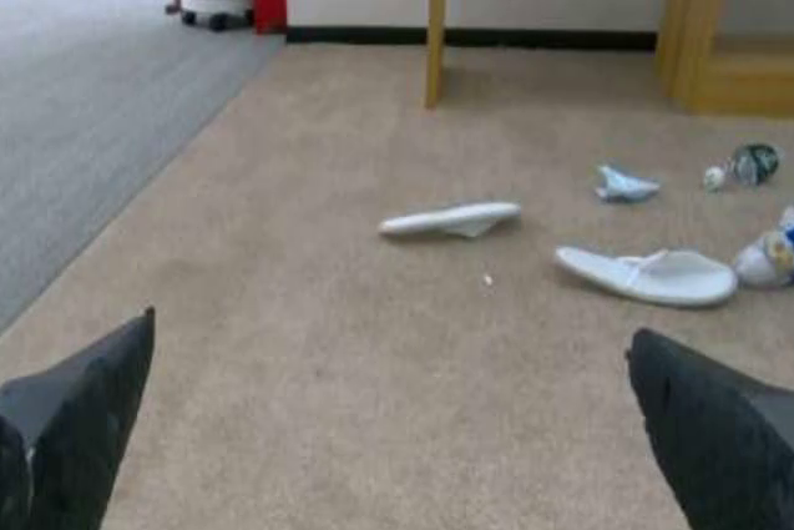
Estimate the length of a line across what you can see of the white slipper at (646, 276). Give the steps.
Physical size ≈ 23.1 cm
Endpoints: (575, 273), (737, 281)
Size in the image = √((737 - 575)² + (281 - 273)²) = 162 px
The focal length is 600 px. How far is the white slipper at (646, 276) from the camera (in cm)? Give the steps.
Depth = focal length × physical size / size in the image = 600 × 23.1 / 162 = 85.6 cm
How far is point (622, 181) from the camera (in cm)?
115.6
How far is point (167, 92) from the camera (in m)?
1.815
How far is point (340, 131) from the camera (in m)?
1.498
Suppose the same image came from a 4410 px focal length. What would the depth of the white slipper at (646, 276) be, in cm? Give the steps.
Depth = focal length × physical size / size in the image = 4410 × 23.1 / 162 = 628.8 cm
